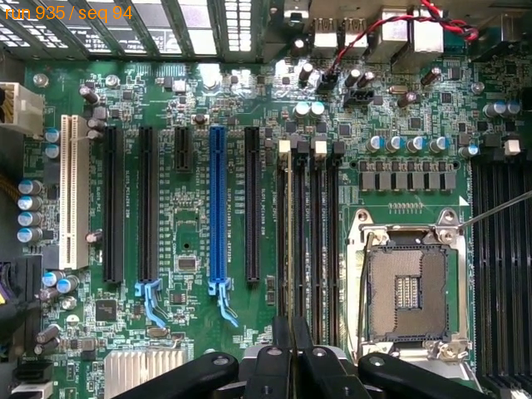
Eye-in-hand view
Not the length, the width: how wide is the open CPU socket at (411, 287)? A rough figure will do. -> 8 centimeters
